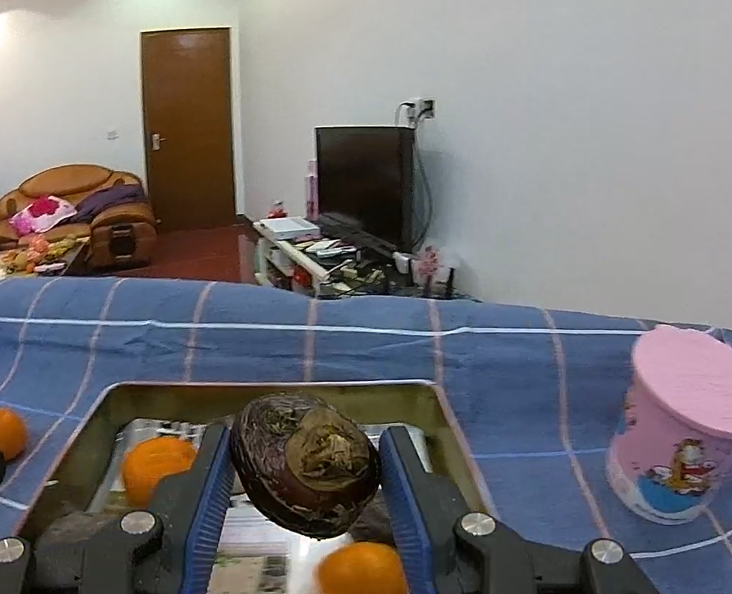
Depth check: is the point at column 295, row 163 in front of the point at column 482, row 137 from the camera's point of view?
no
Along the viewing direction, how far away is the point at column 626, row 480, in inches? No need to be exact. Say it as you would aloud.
nine inches
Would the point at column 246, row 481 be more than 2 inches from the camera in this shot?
yes
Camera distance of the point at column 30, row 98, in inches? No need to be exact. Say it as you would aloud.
one hundred sixteen inches
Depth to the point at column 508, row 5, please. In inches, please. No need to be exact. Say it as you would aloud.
forty-three inches
